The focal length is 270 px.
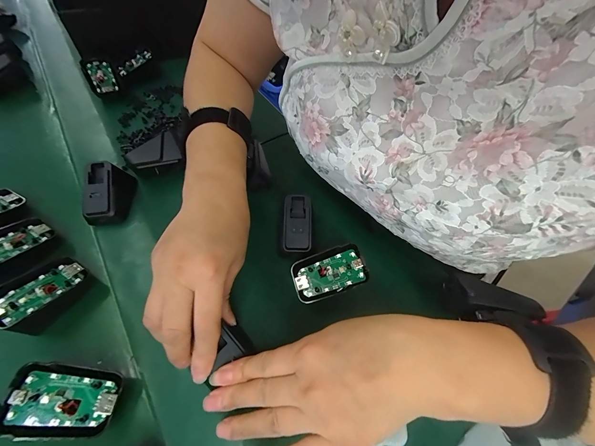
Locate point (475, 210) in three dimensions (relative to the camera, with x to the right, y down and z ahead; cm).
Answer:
(10.3, -0.7, 15.4)

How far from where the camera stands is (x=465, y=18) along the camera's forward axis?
0.124m

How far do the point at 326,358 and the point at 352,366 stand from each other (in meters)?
0.016

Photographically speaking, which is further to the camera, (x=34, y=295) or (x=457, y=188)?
(x=34, y=295)

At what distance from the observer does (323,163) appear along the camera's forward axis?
22.0cm

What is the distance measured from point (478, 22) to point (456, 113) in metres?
0.045

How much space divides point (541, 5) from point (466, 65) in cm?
3.1

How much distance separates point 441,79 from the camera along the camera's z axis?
14.7 centimetres

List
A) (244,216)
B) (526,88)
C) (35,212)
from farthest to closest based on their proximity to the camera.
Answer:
(35,212) > (244,216) > (526,88)

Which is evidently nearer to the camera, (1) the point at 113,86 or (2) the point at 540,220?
(2) the point at 540,220

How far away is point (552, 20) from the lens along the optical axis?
4.48 inches

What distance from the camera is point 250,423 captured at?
7.13 inches

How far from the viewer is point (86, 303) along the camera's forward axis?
0.262 metres

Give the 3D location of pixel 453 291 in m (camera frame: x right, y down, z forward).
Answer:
(0.121, 0.053, 0.207)

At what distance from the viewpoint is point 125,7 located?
46.5 centimetres

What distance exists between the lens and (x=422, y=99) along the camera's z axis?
0.165 m

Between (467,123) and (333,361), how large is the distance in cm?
16.0

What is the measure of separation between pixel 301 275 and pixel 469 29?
0.212 metres

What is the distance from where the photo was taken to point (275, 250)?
0.960 feet

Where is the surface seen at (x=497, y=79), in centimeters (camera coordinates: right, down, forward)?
(9.9, -7.1, 13.1)

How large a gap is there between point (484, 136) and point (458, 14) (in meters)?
0.060

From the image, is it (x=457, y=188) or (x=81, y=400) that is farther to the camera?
(x=81, y=400)

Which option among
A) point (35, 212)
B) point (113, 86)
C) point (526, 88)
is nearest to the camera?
point (526, 88)
